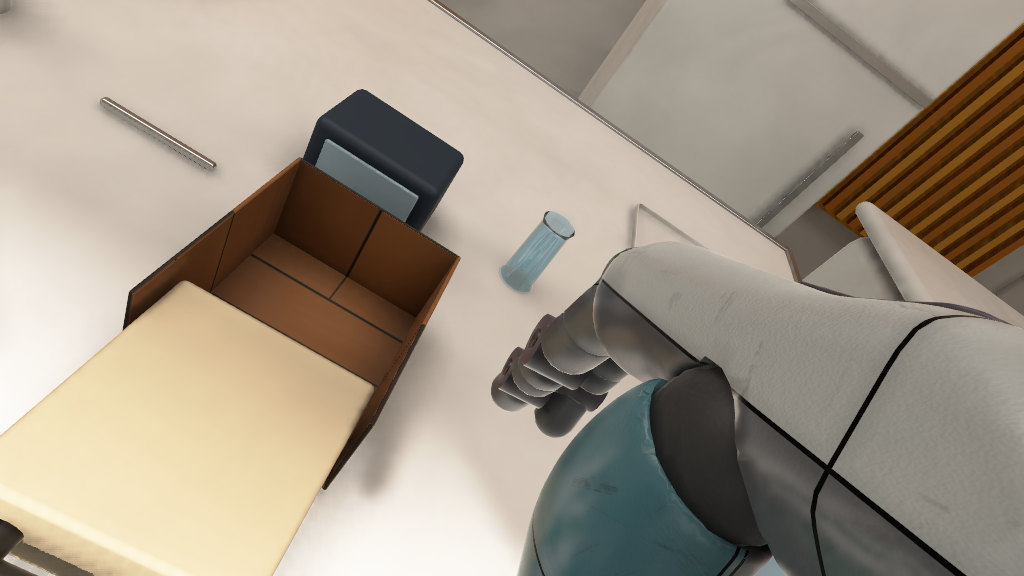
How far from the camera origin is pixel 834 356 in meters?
0.079

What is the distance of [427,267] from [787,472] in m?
0.389

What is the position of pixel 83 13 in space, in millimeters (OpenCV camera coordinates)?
(-393, -252, 520)

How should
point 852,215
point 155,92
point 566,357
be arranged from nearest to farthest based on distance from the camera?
point 566,357 < point 155,92 < point 852,215

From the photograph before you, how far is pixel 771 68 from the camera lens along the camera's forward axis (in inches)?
69.71

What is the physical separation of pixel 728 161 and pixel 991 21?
0.767 metres

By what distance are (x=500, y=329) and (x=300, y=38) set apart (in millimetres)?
449

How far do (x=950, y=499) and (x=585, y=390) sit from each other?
0.609 ft

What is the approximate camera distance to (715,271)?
115mm

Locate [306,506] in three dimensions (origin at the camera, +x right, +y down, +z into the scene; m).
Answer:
(-0.099, 0.105, 0.272)

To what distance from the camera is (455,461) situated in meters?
0.419

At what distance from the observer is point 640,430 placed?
0.095 metres

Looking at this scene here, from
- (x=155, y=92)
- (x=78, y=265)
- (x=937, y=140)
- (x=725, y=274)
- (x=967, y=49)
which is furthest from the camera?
(x=937, y=140)

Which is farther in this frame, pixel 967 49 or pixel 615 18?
pixel 615 18

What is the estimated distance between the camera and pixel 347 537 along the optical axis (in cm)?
34.5

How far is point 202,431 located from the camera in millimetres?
268

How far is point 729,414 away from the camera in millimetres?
89

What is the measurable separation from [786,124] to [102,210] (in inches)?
76.44

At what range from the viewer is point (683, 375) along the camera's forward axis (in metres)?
0.101

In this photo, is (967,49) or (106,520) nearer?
(106,520)

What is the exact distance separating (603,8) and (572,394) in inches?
100.82

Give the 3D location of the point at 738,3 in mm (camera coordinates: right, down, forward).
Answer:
(675, -848, 1688)
